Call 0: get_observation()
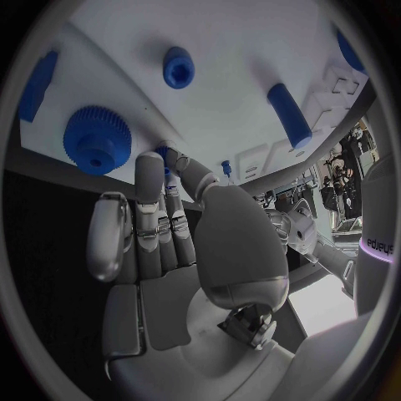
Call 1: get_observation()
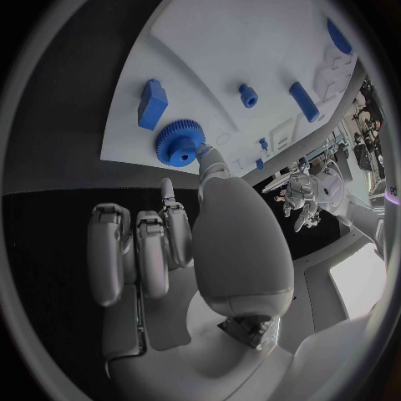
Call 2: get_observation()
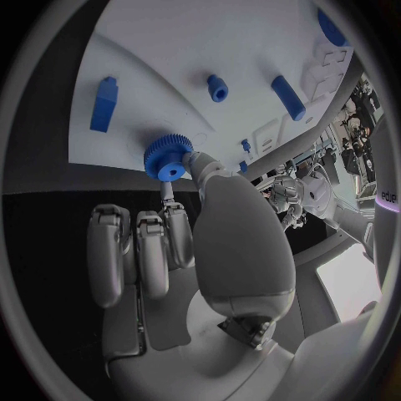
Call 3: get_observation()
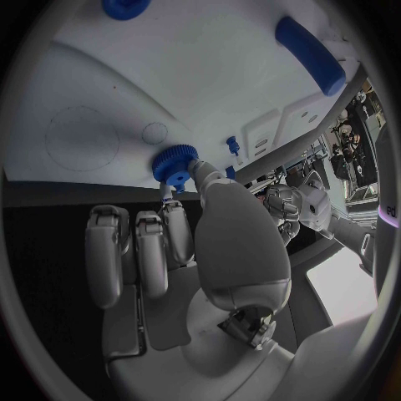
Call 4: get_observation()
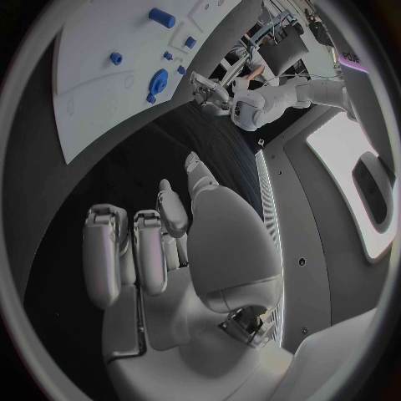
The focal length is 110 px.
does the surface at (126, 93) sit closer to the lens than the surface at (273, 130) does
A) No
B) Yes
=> B
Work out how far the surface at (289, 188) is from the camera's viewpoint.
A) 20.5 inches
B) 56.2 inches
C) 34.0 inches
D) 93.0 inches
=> B
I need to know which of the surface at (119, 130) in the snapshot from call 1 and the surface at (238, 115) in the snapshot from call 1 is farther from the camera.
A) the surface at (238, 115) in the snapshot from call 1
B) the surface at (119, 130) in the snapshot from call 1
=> A
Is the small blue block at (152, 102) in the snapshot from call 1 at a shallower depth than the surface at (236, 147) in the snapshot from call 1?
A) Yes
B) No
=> A
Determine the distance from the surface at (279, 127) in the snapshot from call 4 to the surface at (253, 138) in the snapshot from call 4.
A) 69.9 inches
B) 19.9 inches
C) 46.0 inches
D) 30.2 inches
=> D
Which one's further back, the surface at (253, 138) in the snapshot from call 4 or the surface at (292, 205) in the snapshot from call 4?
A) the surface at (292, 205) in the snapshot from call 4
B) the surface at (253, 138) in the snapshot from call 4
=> B
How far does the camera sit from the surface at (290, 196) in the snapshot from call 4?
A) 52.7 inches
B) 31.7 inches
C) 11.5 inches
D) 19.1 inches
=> A
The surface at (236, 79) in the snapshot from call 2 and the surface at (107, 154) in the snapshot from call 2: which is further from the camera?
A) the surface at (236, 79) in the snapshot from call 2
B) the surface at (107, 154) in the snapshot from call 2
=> B
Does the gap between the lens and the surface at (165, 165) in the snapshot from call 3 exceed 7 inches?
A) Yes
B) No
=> B
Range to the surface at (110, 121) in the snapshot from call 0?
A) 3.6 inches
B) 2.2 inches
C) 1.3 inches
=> B
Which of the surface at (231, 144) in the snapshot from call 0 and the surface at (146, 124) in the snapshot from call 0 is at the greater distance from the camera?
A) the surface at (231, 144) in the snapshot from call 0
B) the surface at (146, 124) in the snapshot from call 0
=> A
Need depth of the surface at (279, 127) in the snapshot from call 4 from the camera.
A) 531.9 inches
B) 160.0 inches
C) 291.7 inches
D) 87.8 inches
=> D
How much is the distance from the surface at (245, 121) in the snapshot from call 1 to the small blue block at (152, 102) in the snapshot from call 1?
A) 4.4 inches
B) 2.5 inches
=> A
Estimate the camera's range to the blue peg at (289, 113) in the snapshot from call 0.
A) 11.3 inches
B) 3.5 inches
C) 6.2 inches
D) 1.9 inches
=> D
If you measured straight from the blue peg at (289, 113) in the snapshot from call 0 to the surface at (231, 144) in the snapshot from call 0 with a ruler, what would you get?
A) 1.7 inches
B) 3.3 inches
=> B
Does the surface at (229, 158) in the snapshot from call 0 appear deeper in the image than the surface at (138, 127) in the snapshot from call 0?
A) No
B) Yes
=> B
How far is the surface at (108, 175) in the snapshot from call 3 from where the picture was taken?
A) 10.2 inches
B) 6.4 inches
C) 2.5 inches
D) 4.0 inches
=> D
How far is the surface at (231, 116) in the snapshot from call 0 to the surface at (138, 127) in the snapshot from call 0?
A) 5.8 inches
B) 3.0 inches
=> B
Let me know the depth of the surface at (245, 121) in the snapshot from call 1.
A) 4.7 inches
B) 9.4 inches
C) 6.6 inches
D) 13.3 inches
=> A
